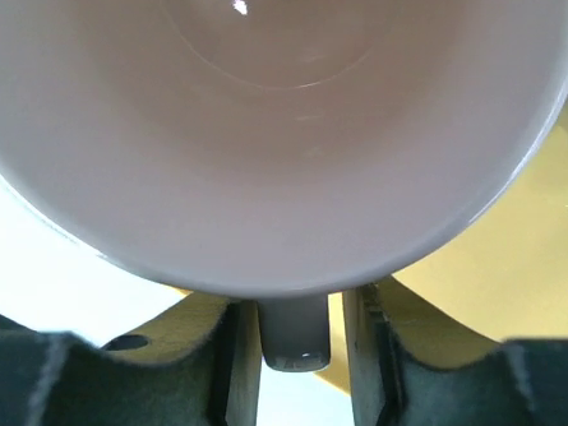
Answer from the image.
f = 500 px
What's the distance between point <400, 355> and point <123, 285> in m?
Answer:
0.164
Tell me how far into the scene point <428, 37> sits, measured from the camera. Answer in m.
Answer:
0.105
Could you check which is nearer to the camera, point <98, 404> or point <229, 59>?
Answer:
point <98, 404>
